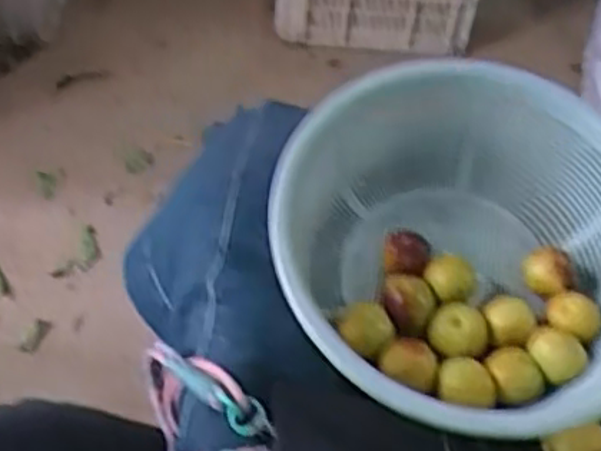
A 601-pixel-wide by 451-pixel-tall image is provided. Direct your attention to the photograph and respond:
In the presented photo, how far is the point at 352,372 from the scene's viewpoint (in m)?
0.450

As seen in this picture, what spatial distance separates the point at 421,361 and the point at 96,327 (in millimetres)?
630

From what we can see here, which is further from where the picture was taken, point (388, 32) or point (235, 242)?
point (388, 32)

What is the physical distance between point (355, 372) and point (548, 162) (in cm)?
23.6

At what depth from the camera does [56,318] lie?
104.5 centimetres

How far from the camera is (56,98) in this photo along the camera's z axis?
4.800 ft

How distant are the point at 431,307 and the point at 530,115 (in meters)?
0.156

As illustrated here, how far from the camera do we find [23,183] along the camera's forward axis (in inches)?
48.64

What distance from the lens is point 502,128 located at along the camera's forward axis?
0.568 metres

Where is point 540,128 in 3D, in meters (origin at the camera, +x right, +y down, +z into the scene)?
(0.169, -0.068, 0.568)

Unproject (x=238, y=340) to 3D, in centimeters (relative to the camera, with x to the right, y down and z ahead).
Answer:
(-3.8, 7.0, 49.7)

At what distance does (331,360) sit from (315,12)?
3.672ft

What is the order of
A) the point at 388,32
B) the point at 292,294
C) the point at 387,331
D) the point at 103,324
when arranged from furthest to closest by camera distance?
the point at 388,32 > the point at 103,324 > the point at 387,331 > the point at 292,294

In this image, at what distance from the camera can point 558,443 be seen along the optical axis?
48.1 cm

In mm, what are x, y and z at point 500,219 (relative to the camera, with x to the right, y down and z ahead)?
(150, -4, 606)

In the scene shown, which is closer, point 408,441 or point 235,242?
point 408,441

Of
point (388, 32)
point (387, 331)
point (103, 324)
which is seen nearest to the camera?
point (387, 331)

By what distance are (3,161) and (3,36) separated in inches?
14.10

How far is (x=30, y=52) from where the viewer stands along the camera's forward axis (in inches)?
61.80

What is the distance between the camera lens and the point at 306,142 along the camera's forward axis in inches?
20.21

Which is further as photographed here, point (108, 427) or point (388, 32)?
point (388, 32)

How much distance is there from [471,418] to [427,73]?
23.2 cm

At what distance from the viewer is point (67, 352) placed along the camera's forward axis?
1.008 meters
